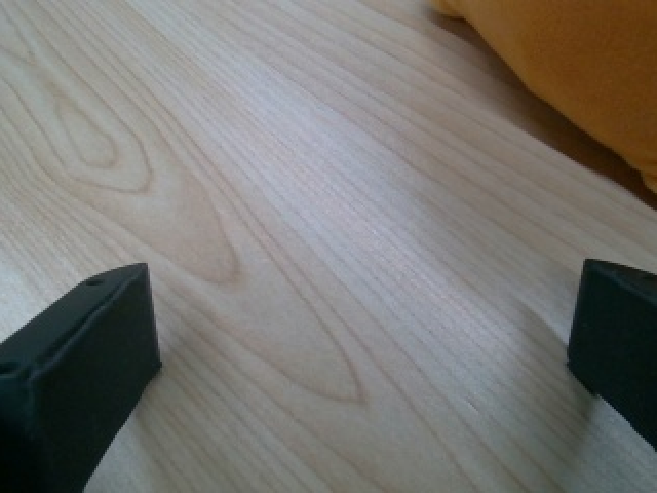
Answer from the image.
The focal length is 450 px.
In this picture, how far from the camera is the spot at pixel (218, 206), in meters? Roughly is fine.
0.12m.
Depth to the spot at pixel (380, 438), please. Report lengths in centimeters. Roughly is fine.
9cm.
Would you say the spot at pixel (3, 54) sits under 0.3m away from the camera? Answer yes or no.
Yes.
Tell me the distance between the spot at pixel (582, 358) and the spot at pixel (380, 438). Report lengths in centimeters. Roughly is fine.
4cm.
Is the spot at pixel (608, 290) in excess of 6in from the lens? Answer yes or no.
No.
